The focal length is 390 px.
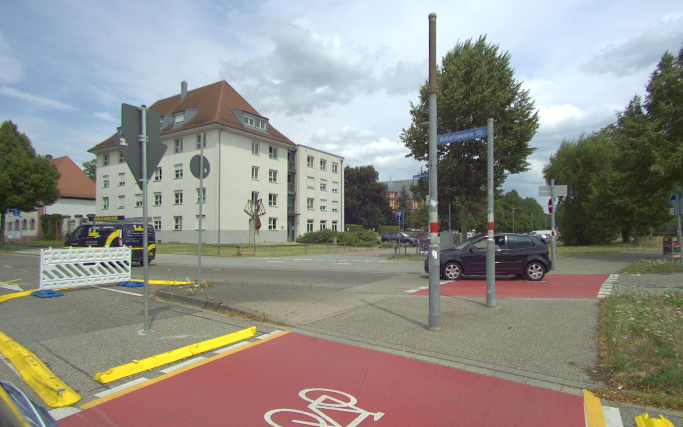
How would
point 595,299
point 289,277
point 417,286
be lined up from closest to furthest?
1. point 595,299
2. point 417,286
3. point 289,277

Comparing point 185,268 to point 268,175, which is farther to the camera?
point 268,175

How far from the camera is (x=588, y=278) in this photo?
1254 cm

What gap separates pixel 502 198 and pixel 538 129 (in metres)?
3.89

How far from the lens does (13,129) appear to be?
35450 millimetres

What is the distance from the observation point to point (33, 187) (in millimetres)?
35032

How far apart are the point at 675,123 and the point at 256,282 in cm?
2013

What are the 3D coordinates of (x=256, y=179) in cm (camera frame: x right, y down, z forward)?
(-947, -370, 4333)

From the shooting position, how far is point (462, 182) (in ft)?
72.9

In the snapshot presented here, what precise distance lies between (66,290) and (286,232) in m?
36.5

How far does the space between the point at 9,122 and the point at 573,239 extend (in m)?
55.7

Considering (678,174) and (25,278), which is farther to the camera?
(678,174)

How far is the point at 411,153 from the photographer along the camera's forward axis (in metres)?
22.3

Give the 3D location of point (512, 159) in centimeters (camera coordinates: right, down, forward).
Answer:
(899, -276, 2042)

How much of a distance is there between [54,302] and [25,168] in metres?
33.8

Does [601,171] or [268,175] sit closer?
[601,171]

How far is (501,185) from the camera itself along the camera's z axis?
69.3ft

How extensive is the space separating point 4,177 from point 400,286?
3731 centimetres

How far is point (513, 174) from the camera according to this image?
21666 millimetres

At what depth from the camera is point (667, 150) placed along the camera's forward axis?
17.8 metres

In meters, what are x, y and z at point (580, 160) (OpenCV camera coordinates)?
(21.69, -4.70, 35.21)

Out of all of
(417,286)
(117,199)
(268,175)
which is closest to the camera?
(417,286)

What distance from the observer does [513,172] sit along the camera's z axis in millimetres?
21674
